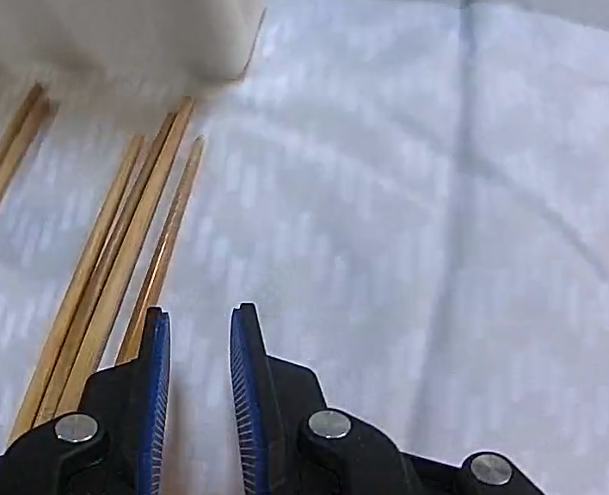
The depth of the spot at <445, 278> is 17 cm.
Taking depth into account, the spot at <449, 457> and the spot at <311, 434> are 10 cm apart.
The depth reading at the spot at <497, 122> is 19 cm.
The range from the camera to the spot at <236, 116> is 20 cm.
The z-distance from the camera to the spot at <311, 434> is 8 cm.
